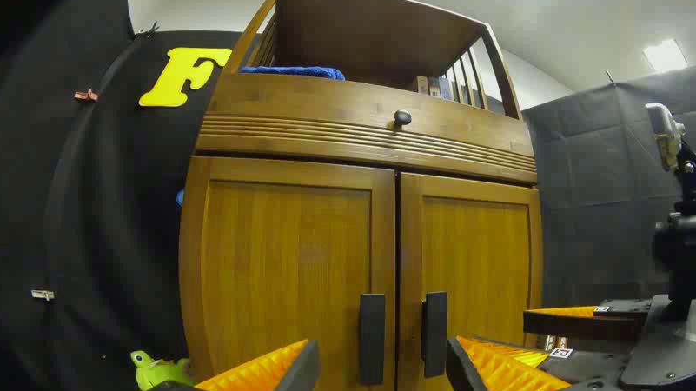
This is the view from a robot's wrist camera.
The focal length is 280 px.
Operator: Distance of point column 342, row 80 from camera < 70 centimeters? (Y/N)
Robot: Y
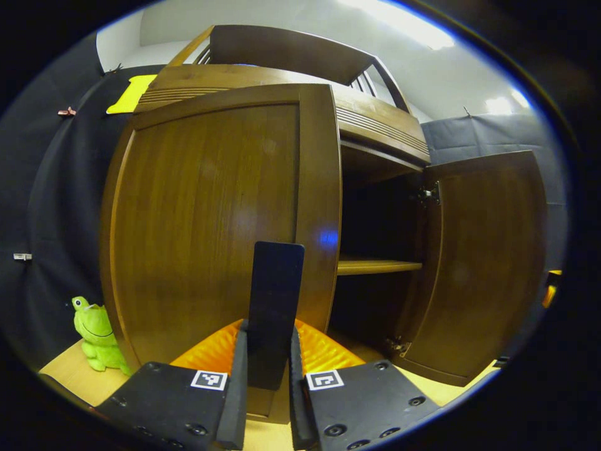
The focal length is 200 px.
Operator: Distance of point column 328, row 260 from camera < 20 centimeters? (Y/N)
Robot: Y
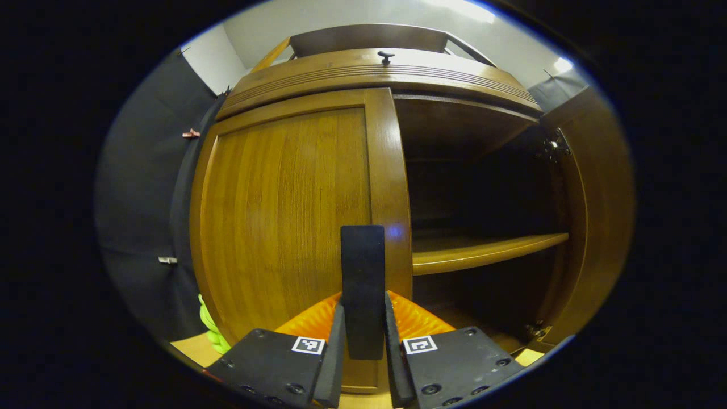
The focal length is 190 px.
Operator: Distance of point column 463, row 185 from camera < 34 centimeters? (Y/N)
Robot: N
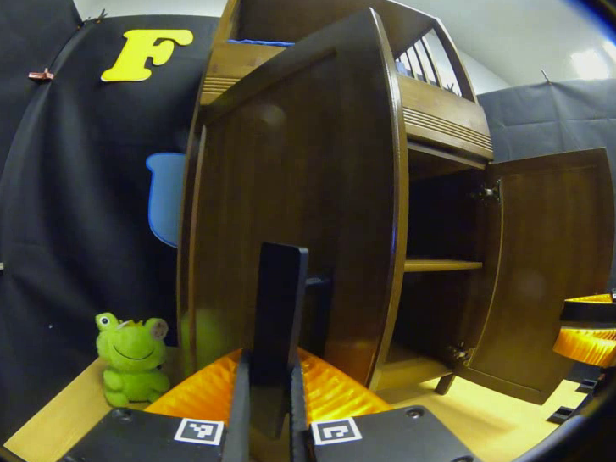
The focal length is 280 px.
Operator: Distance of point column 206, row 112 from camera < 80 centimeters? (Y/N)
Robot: Y
